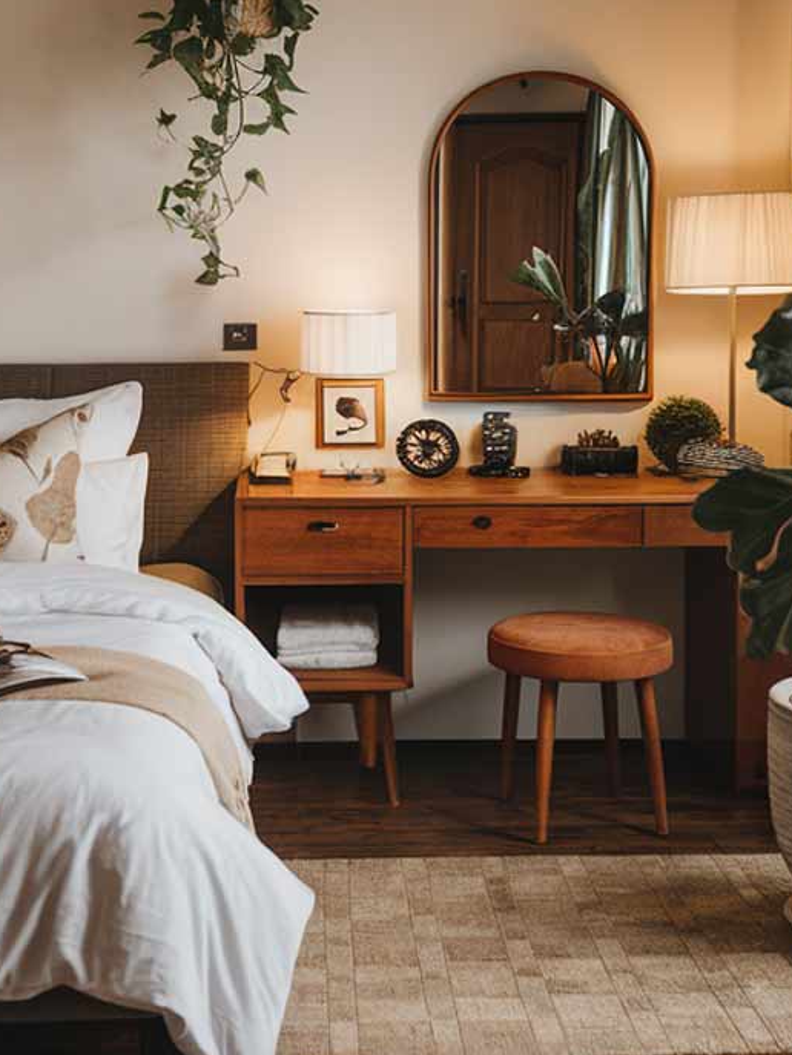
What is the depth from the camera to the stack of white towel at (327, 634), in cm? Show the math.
Edges: (276, 638), (379, 638)
True size parallel to the image plane ≈ 26.2 cm
Size in pixels = 379 - 276 = 103 px
Focal length ≈ 1460 px
Distance from the camera = focal length × true size / size in pixels = 1460 × 26.2 / 103 = 371.4 cm
